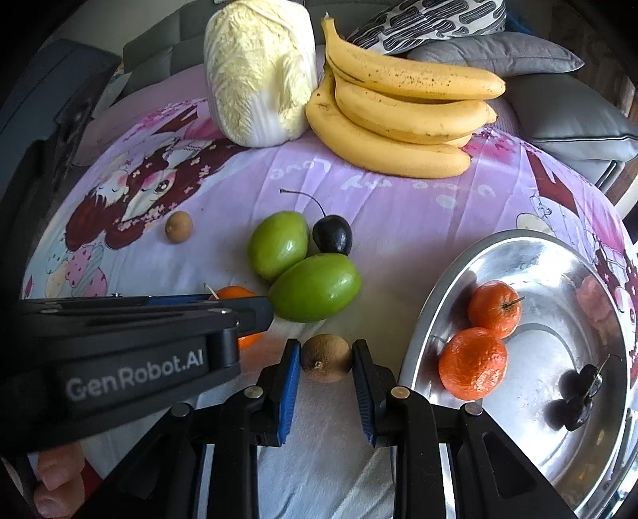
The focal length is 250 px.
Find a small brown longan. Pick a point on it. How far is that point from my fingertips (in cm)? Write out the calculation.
Where the fingertips would meet: pixel (325, 348), depth ≈ 12.9 cm
Small brown longan: pixel (326, 358), depth ≈ 10.9 cm
Forward = object depth - fingertip depth = 10.9 - 12.9 = -2.0 cm
Right of the fingertips ≈ 0.0 cm
Down from the fingertips ≈ -0.1 cm
Straight-line distance = sqrt(forward^2 + right^2 + down^2) = sqrt((-2.0)^2 + 0.0^2 + (-0.1)^2) = 2.0 cm
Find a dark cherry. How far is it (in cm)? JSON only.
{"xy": [332, 236], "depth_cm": 15.3}
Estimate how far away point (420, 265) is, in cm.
15.8
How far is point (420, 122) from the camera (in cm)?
16.1
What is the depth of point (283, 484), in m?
0.103
